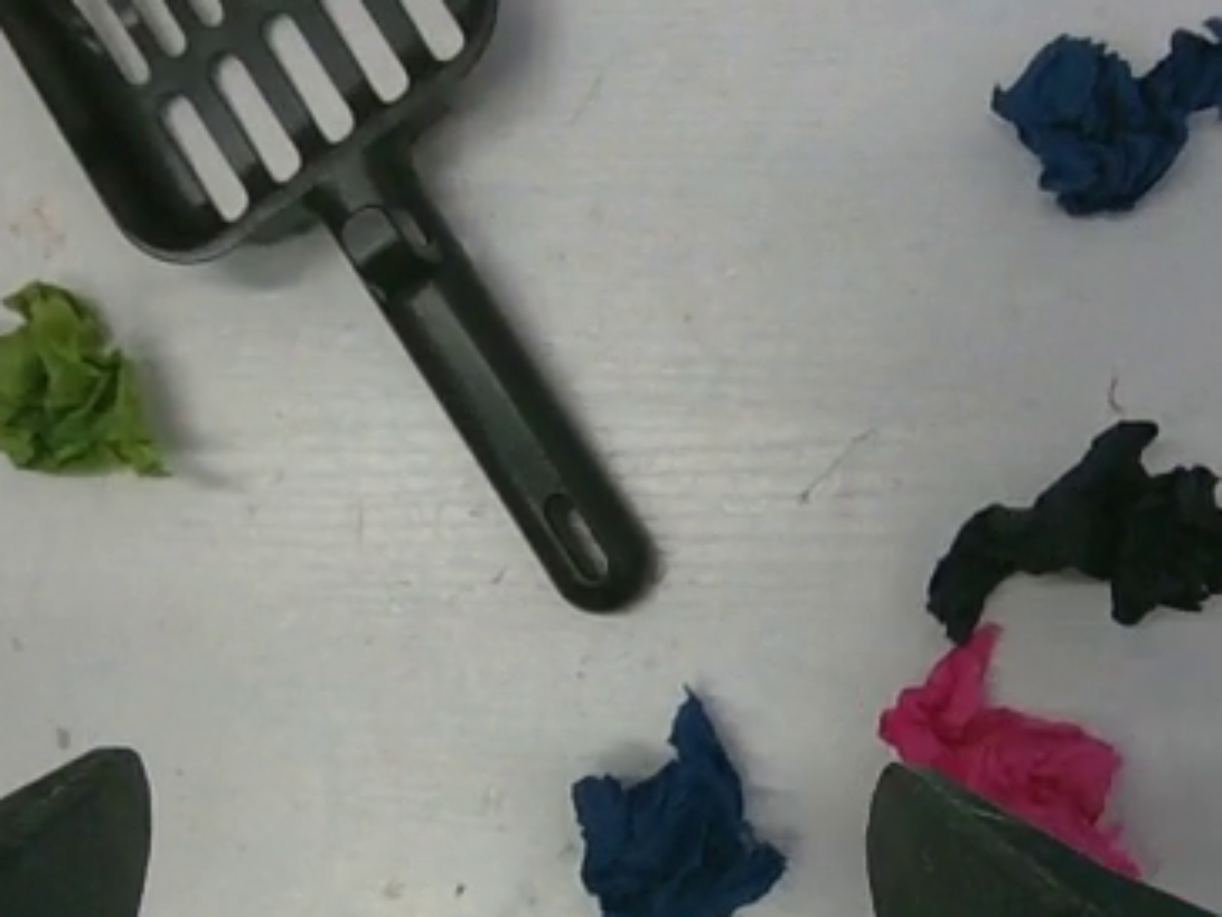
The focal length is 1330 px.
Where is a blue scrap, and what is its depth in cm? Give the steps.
Position in the image: (673, 824)
Opposite edges: (583, 871), (743, 787)
Apparent span = sqrt((743 - 583)^2 + (871 - 787)^2) = 181 px
True span: about 3.9 cm
Distance = focal length * true span / apparent span = 1330 * 3.9 / 181 = 28.7 cm
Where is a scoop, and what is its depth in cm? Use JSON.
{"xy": [226, 5], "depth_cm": 31.0}
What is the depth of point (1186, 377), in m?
0.27
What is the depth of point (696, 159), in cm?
28.9
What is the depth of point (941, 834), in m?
0.12
